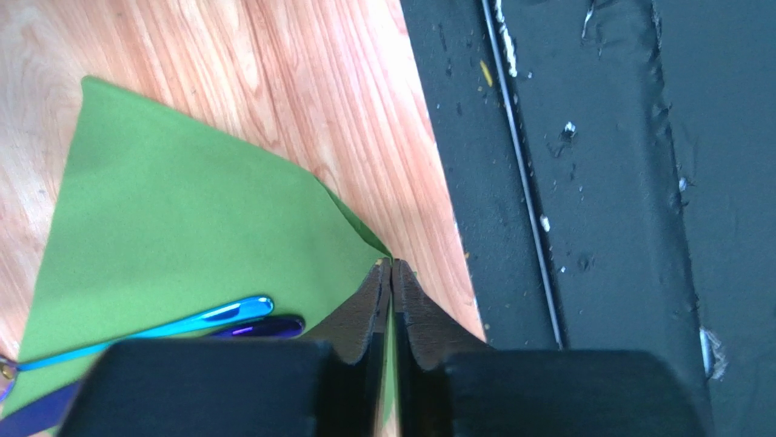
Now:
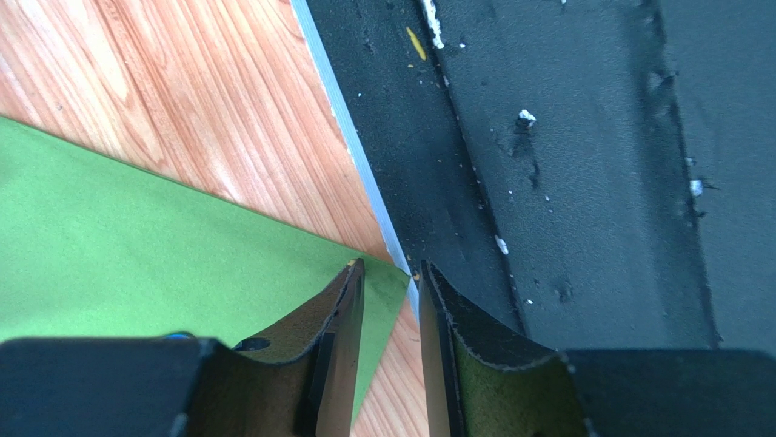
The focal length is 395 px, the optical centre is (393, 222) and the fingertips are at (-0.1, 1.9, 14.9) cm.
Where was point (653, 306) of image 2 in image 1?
[650, 274]
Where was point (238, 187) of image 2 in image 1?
[339, 168]
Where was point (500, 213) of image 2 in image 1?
[546, 199]
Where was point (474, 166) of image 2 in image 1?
[530, 162]
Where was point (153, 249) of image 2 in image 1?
[252, 216]
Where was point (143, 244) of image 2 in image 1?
[243, 212]
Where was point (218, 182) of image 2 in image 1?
[322, 162]
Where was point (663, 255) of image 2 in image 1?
[659, 235]
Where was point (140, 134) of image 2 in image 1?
[261, 118]
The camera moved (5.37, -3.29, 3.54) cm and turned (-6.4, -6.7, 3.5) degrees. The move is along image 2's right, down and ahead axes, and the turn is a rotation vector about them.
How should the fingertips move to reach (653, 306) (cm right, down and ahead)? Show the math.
Same point in image 1: (650, 274)
Lens distortion: small
Without the rotation = (650, 274) rotated by (6.4, 6.7, -3.5) degrees = (721, 214)
Parallax in y = 214 - 306 = -92 px
Pixels from centre = 214 - 222 = -8 px
Depth = (focal length · move down - pixels from centre · move ahead) / parallax = (395 · (-3.29) - (-8) · 3.54) / (-92) = (-1299.55 - (-28.32)) / (-92) = -1271.23 / (-92) = 13.8 cm
Right of the camera = (x - centre x) · depth / focal length = (653 - 393) · 13.8 / 395 = 9.1 cm
Down from the camera = (y - centre y) · depth / focal length = (306 - 222) · 13.8 / 395 = 2.9 cm
Offset = (right, down, depth) - fingertips = (9.1, 2.9, 13.8) - (-0.1, 1.9, 14.9) = (9.2, 1.0, -1.1) cm
Between the fingers? no
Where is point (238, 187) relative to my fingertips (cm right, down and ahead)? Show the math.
Same point in image 1: (339, 168)
Lens distortion: small
Without the rotation = (339, 168) rotated by (6.4, 6.7, -3.5) degrees = (380, 125)
Parallax in x = 380 - 238 = 142 px
Pixels from centre = 380 - 393 = -13 px
Depth = (focal length · move right - pixels from centre · move ahead) / parallax = (395 · 5.37 - (-13) · 3.54) / 142 = (2121.15 - (-46.02)) / 142 = 2167.17 / 142 = 15.3 cm
Right of the camera = (x - centre x) · depth / focal length = (238 - 393) · 15.3 / 395 = -6.0 cm
Down from the camera = (y - centre y) · depth / focal length = (187 - 222) · 15.3 / 395 = -1.4 cm
Offset = (right, down, depth) - fingertips = (-6.0, -1.4, 15.3) - (-0.1, 1.9, 14.9) = (-5.9, -3.3, 0.4) cm
Between the fingers? no
